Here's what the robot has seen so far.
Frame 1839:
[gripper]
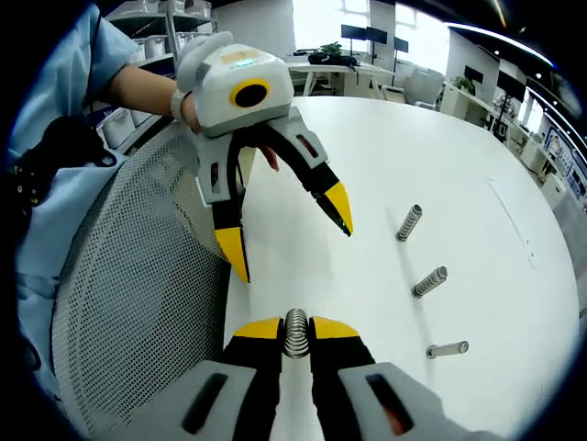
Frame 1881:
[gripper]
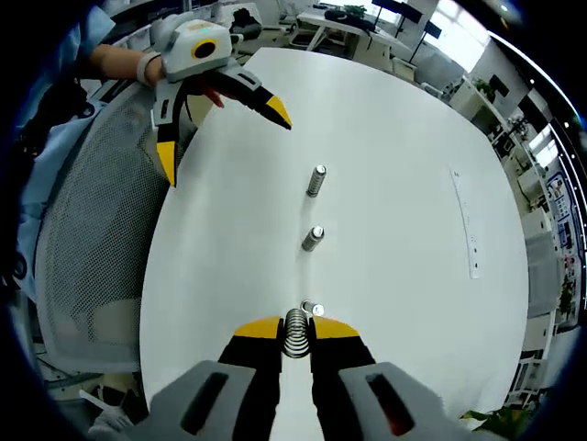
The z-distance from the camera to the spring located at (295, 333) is 0.098 m.
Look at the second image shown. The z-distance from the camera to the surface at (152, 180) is 0.263 m.
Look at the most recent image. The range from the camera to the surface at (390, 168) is 0.321 m.
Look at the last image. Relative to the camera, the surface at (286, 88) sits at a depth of 0.369 m.
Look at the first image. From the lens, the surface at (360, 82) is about 1.971 m away.
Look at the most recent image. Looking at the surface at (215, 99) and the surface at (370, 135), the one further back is the surface at (370, 135).
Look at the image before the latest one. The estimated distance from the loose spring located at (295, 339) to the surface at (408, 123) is 0.634 m.
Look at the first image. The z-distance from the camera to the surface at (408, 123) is 0.465 m.
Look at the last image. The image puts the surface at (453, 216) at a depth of 0.312 m.
